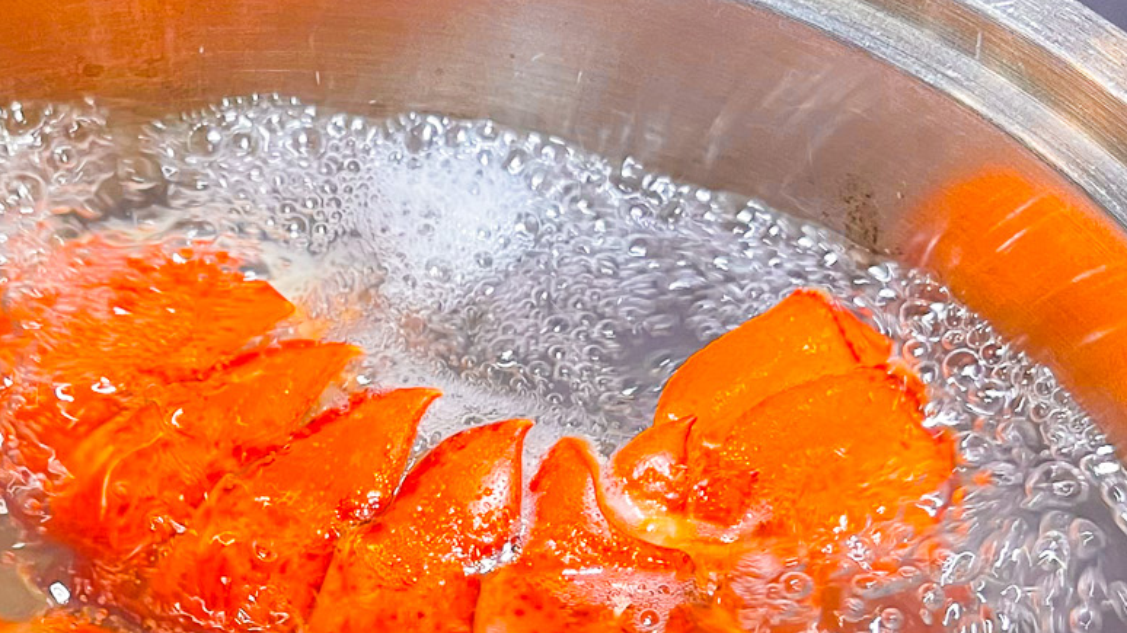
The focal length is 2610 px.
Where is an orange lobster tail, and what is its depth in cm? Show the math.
Position in the image: (447, 526)
Opposite edges: (0, 454), (922, 517)
Size in pixels = √((922 - 0)² + (517 - 454)²) = 924 px
Physical size ≈ 12.5 cm
Distance from the camera = focal length × physical size / size in pixels = 2610 × 12.5 / 924 = 35.3 cm
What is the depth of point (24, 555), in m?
0.36
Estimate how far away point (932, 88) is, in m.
0.34
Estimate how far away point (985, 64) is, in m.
0.33
